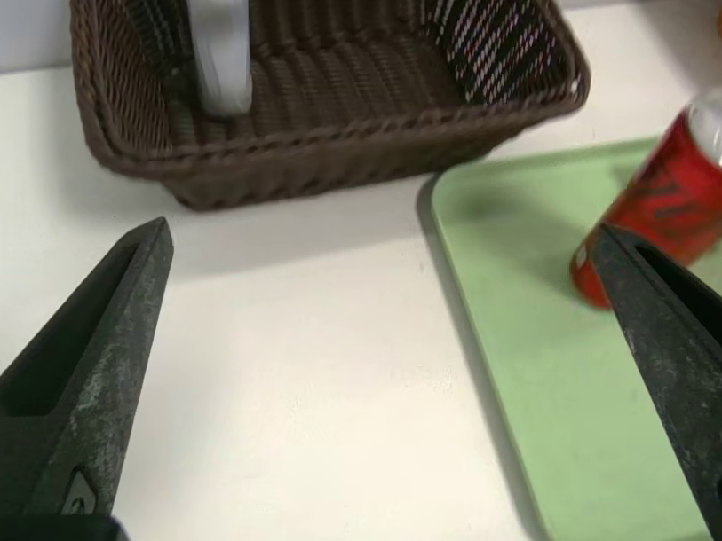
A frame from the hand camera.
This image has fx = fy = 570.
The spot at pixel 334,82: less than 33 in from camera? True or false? true
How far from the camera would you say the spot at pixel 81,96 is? Roughly 301 mm.
